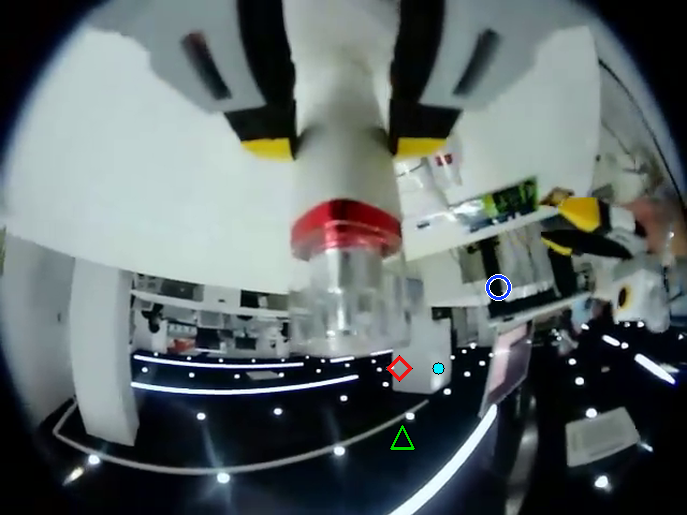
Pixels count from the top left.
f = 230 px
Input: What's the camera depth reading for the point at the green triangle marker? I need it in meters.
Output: 2.60
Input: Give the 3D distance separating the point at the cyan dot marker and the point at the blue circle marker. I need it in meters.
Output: 4.22
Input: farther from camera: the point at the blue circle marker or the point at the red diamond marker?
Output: point at the red diamond marker
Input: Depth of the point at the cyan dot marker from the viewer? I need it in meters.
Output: 3.90
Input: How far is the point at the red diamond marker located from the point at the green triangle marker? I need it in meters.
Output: 1.74
